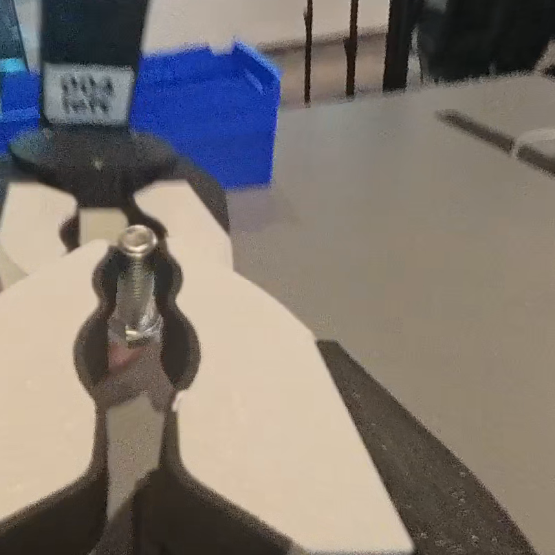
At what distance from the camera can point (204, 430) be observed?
0.077 meters

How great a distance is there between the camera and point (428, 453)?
82 mm

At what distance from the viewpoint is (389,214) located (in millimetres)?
480

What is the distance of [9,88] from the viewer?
0.595m

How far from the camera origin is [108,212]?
0.230 metres

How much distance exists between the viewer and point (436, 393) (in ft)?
0.996

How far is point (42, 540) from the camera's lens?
62 mm
